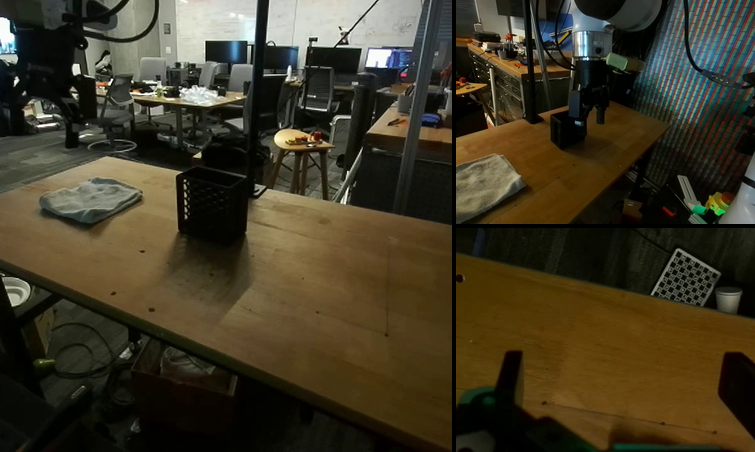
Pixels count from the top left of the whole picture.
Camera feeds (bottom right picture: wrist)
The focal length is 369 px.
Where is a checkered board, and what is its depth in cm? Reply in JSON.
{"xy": [687, 277], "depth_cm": 140.7}
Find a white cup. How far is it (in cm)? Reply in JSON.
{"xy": [728, 299], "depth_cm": 135.5}
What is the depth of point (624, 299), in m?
0.408
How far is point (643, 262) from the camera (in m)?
1.393
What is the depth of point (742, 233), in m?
1.418
